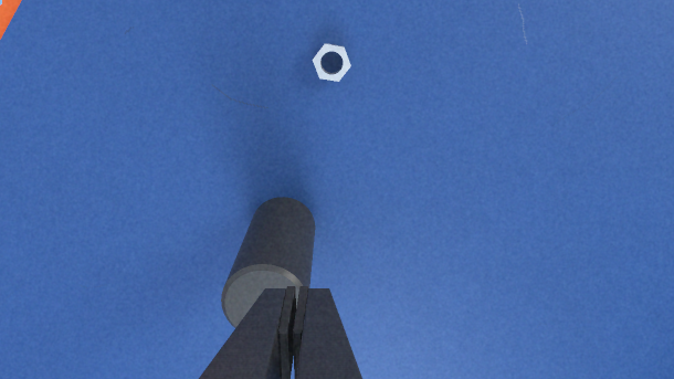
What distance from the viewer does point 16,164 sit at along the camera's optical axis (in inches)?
8.01

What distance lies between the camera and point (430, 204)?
210mm

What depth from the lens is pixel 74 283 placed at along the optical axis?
0.222 m

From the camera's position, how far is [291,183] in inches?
8.14

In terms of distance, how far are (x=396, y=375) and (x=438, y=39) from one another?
157mm

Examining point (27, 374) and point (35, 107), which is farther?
point (27, 374)

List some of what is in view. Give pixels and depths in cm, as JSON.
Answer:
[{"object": "cylinder", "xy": [271, 255], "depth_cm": 15.6}, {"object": "nut", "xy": [327, 74], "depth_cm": 18.5}]

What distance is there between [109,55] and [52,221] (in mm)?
78

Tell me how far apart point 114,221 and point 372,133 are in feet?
0.386

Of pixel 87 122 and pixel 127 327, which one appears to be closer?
pixel 87 122

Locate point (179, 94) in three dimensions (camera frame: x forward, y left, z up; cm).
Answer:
(19.4, 6.2, 3.8)

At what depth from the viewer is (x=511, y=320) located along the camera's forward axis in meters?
0.229

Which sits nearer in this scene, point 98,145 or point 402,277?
point 98,145

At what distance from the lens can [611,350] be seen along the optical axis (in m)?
0.235

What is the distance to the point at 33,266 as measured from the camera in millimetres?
219

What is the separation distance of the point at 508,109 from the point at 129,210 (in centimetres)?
16.4

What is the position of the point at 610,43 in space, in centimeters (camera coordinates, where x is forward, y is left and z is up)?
(18.9, -10.5, 5.6)

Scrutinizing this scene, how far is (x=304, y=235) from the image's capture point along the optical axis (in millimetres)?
182
